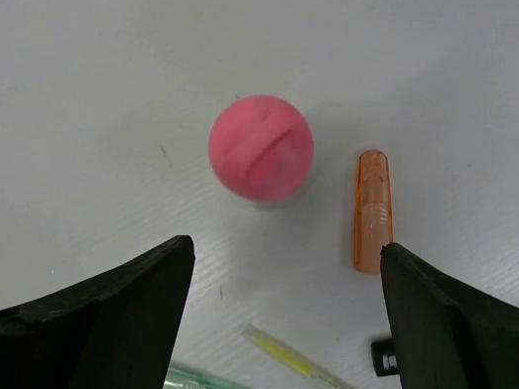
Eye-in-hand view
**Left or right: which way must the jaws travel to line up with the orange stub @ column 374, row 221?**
right

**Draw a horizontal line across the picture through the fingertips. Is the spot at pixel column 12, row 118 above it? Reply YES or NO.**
YES

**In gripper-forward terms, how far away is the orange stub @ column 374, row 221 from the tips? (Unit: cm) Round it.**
8 cm

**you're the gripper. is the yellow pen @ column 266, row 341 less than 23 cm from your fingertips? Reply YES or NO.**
YES

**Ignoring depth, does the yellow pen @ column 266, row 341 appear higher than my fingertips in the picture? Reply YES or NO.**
NO

